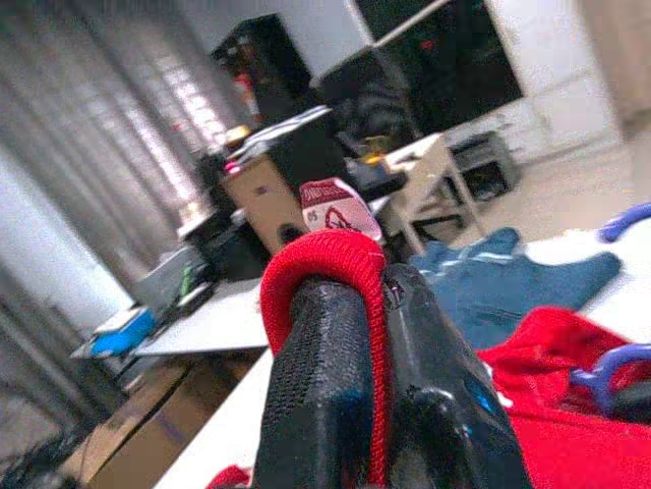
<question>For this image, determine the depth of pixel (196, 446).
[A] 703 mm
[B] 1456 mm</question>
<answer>A</answer>
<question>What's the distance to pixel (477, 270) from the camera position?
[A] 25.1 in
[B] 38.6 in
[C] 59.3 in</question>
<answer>A</answer>
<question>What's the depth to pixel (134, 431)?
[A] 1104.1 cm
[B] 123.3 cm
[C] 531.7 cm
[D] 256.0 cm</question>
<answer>B</answer>
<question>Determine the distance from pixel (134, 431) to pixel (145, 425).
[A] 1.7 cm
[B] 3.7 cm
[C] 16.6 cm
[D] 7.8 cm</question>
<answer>B</answer>
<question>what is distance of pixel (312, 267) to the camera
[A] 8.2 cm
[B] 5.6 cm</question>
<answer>A</answer>
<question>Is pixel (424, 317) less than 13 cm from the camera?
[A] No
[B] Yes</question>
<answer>B</answer>
